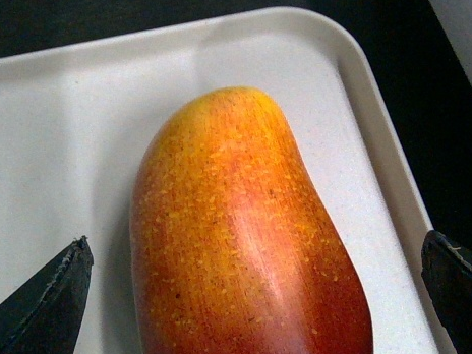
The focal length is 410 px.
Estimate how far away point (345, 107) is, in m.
0.169
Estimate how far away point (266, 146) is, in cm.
11.2
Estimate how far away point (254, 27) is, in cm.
17.9
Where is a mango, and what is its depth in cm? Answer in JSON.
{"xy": [249, 240], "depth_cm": 9.7}
